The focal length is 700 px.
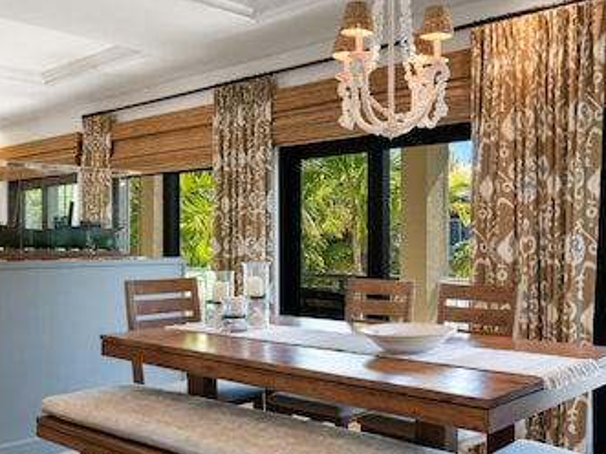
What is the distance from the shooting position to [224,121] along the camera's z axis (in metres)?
5.61

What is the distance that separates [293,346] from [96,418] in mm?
795

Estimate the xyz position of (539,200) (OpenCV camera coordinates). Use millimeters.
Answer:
(1236, -140, 3539)

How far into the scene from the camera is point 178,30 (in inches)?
187

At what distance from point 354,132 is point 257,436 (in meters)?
2.88

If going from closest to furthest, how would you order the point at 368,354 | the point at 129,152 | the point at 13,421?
the point at 368,354 → the point at 13,421 → the point at 129,152

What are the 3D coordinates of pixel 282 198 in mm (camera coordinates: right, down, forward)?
(-141, -216, 5438)

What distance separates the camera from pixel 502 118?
12.2 ft

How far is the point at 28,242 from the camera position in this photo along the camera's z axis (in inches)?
167

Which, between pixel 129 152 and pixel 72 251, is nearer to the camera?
pixel 72 251

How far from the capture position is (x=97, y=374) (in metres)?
4.38

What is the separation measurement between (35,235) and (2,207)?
0.23 metres

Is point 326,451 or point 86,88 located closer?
point 326,451

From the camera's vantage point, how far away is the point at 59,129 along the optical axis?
7830mm

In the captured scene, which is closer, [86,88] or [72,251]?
[72,251]

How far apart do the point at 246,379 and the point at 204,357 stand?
21 centimetres

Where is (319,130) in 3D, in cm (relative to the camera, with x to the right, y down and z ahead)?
(12, -66, 488)

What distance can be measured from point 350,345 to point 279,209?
9.45ft

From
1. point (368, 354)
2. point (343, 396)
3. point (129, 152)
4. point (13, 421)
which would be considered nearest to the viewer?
point (343, 396)

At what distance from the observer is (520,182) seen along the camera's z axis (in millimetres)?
3607

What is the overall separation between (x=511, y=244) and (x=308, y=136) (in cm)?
185

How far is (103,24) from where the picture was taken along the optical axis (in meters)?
4.68

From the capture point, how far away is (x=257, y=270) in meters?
3.15
